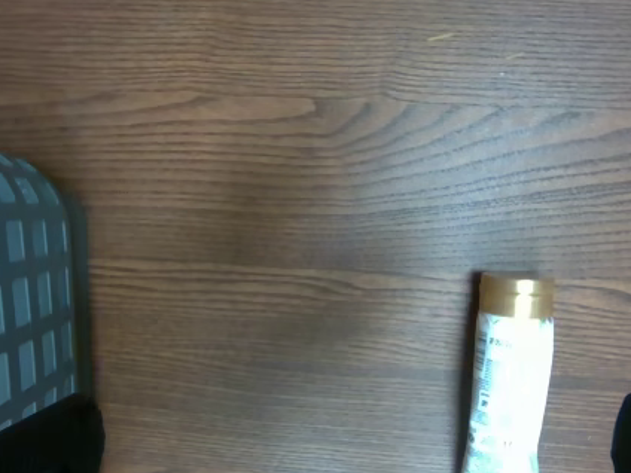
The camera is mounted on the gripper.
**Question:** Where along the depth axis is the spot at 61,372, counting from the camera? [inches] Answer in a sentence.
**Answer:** I'd say 13 inches.

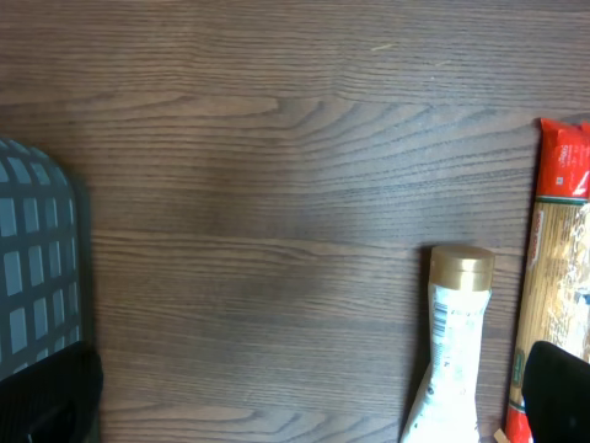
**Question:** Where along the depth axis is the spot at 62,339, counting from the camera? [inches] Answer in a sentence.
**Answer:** I'd say 12 inches.

